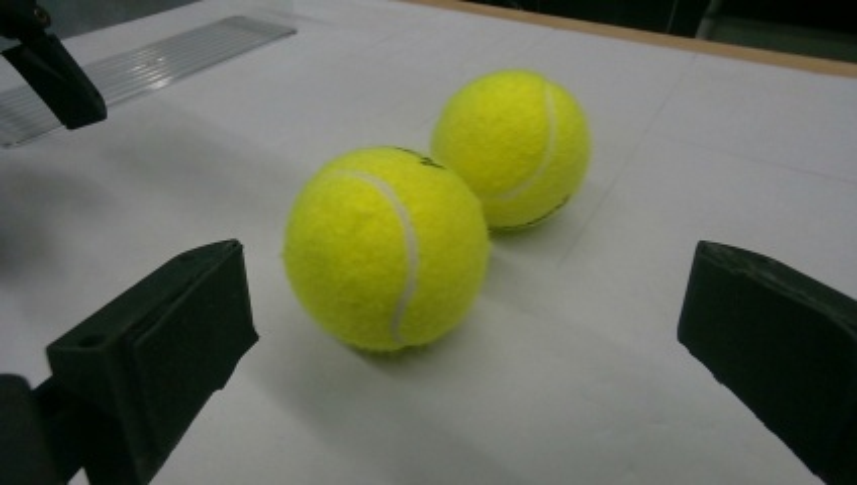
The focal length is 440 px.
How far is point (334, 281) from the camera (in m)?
0.122
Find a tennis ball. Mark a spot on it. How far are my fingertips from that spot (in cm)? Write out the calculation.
Where the fingertips would meet: at (462, 276), depth: about 11.2 cm
Tennis ball: at (385, 247), depth: about 11.9 cm
Forward = object depth - fingertip depth = 11.9 - 11.2 = 0.7 cm
Right of the fingertips: about -2.0 cm
Down from the fingertips: about -0.7 cm
Distance = sqrt(forward^2 + right^2 + down^2) = sqrt(0.7^2 + (-2.0)^2 + (-0.7)^2) = 2.2 cm
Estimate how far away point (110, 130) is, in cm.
27.8
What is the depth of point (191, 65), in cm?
34.9
